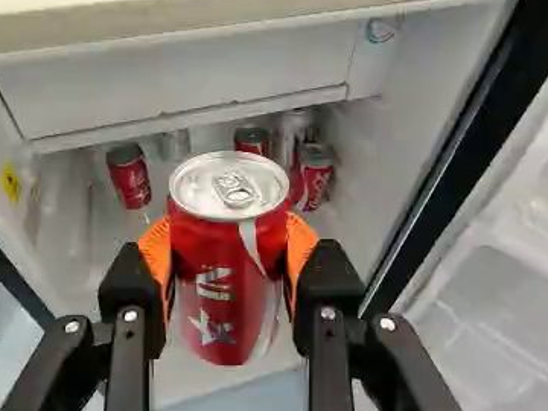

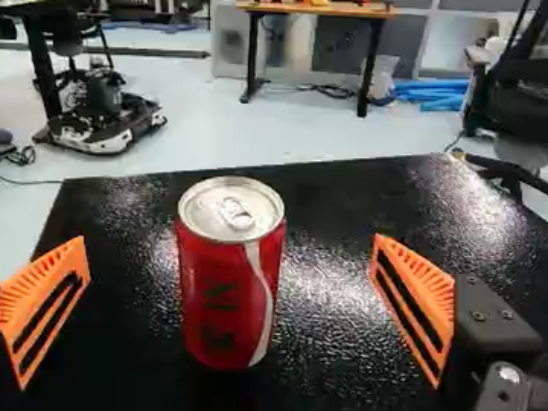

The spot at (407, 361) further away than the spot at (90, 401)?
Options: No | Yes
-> Yes
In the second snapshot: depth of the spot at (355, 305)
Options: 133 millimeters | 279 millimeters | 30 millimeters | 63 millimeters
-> 279 millimeters
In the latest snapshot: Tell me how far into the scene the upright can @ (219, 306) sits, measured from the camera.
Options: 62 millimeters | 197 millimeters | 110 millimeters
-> 197 millimeters
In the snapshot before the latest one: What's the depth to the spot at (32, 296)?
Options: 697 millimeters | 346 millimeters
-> 346 millimeters
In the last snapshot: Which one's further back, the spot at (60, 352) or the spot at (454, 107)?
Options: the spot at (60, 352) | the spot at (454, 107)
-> the spot at (454, 107)
